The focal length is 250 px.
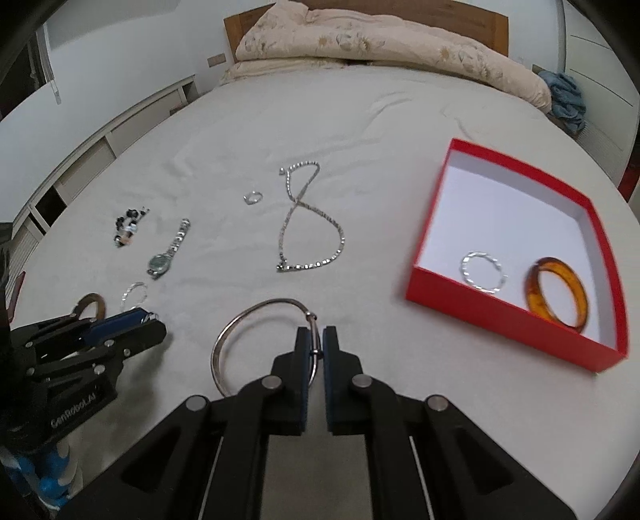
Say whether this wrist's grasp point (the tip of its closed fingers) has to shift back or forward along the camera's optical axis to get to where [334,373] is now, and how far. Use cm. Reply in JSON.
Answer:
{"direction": "back", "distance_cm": 4.9}

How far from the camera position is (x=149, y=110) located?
1.123 metres

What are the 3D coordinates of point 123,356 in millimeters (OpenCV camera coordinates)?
(-114, 51, 104)

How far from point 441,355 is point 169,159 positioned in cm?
52.8

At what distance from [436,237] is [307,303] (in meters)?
0.115

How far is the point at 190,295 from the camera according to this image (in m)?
0.181

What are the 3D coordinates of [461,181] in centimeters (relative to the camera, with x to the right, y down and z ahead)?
(15.9, -9.7, 22.5)

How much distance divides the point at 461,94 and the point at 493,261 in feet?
2.259

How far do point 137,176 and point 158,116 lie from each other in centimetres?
143.2

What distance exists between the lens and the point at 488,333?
131 mm

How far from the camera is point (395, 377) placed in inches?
5.00

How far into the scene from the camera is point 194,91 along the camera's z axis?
4.739 ft

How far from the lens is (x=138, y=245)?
23.7 cm

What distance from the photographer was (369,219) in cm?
20.5

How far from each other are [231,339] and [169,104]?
1979 mm

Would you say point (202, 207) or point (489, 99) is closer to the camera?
point (202, 207)

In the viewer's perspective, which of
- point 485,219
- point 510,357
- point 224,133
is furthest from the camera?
point 224,133

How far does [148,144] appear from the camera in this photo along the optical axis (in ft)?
1.824

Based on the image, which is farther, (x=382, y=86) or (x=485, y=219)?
(x=382, y=86)

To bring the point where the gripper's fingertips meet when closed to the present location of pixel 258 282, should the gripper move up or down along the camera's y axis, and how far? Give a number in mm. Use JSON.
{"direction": "up", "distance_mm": 27}

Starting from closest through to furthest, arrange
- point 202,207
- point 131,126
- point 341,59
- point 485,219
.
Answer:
point 485,219 → point 202,207 → point 341,59 → point 131,126

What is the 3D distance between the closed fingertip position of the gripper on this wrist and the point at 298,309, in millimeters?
38

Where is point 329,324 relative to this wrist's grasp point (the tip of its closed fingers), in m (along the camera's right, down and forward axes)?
(0.007, -0.002, 0.024)

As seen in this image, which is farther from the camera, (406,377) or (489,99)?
(489,99)

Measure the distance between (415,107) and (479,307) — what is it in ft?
1.516

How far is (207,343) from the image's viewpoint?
0.154m

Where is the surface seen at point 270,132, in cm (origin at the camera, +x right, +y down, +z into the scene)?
(-7.8, -23.0, 36.4)
